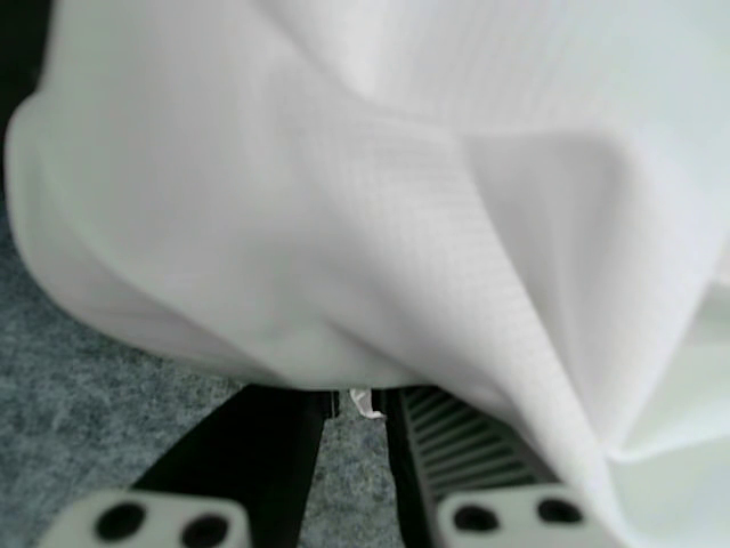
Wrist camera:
From the lens, pixel <32, 505> is about 122mm away.
From the lens, pixel <151, 501> is about 97mm away.
From the lens, pixel <427, 403> is about 135mm away.
From the lens, pixel <554, 472> is about 112mm away.
From the lens, pixel <37, 396> is about 114mm away.
From the lens, pixel <510, 513> is about 98mm away.
